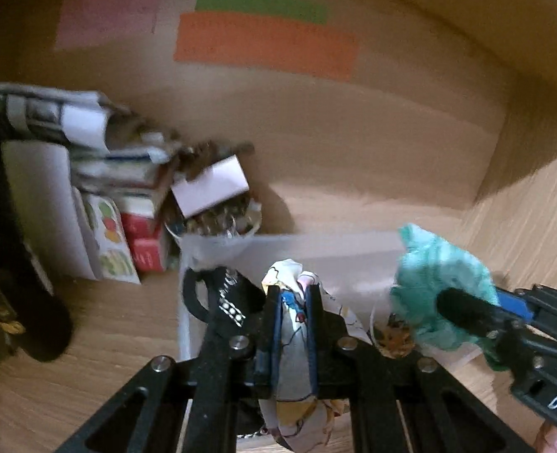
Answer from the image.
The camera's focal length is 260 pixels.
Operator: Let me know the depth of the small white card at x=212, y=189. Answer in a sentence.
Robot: The camera is 0.24 metres from the small white card at x=212, y=189.
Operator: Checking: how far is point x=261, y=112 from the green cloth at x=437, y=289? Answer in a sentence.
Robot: That's roughly 0.25 metres.
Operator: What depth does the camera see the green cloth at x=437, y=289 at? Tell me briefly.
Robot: Somewhere near 0.11 metres.
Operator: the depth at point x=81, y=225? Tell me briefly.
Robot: Somewhere near 0.17 metres.
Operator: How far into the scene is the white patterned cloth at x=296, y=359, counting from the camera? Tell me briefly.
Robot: Around 0.08 metres.
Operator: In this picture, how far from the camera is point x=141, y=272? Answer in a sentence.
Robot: It's about 0.25 metres away.
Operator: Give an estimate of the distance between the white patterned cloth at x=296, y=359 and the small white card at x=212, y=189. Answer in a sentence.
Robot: I'd say 0.19 metres.
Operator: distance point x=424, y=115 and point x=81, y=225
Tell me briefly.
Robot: Around 0.42 metres.
